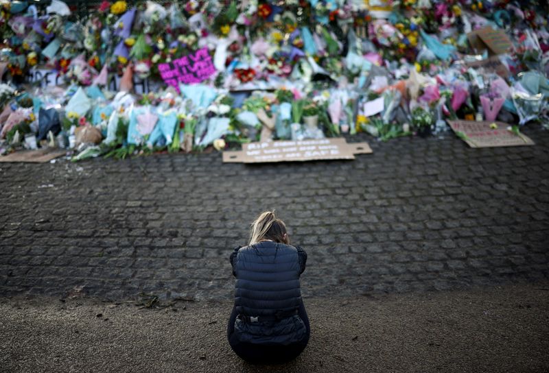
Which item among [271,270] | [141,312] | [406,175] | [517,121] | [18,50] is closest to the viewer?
[271,270]

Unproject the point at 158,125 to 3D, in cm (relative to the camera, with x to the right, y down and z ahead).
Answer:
(-202, -107, 767)

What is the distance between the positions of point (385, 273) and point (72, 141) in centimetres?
588

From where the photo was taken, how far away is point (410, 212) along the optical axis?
18.2 feet

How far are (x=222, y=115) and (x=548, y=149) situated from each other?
5.33 meters

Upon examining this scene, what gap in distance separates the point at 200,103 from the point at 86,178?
2548mm

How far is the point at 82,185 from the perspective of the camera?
21.2 ft

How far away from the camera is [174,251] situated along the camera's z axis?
4953mm

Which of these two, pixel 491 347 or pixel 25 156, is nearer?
pixel 491 347

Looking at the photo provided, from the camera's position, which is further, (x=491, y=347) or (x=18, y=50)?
(x=18, y=50)

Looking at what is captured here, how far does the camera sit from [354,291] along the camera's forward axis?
429 centimetres

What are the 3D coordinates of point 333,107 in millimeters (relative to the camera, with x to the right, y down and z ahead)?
(1065, -1409, 7914)

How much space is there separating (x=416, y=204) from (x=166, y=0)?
23.4 ft

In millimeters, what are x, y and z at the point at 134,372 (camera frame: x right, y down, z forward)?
(-1042, 1384, 3277)

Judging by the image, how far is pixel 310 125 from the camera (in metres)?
7.62

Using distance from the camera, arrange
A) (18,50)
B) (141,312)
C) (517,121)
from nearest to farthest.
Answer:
1. (141,312)
2. (517,121)
3. (18,50)

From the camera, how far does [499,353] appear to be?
10.9 feet

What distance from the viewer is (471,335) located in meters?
3.55

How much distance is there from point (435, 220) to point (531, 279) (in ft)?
4.25

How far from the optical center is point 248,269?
3055 millimetres

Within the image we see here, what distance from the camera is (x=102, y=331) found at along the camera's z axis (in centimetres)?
378

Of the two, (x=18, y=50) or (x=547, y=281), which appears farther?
(x=18, y=50)

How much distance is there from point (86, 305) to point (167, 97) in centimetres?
507
